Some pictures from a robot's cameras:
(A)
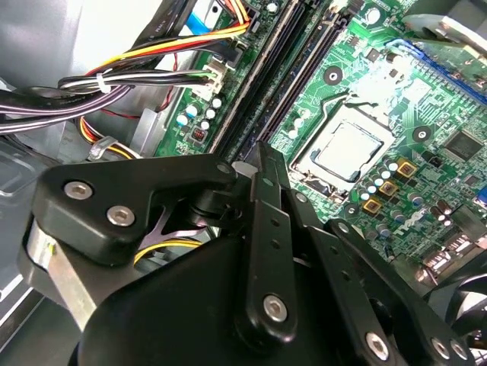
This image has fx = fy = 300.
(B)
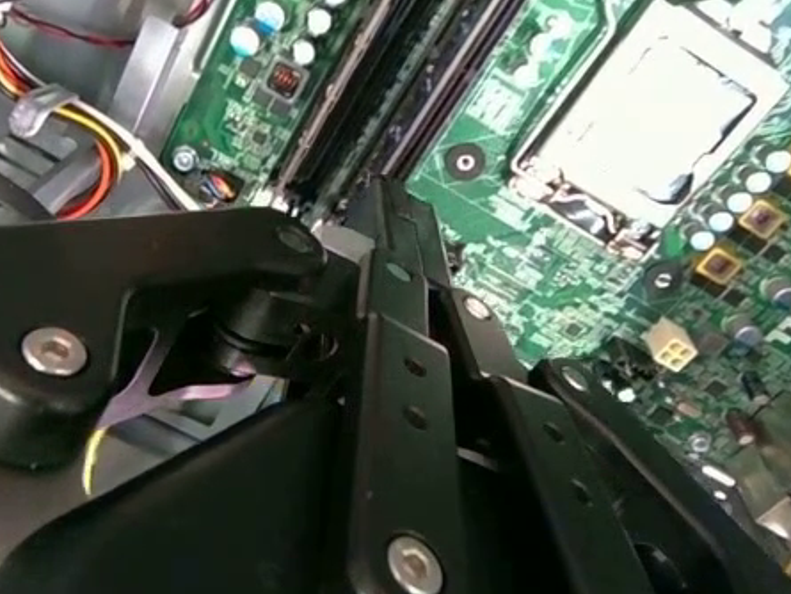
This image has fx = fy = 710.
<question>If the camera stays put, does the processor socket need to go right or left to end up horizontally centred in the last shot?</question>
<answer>Left.</answer>
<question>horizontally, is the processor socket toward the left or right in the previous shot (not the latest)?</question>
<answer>Right.</answer>
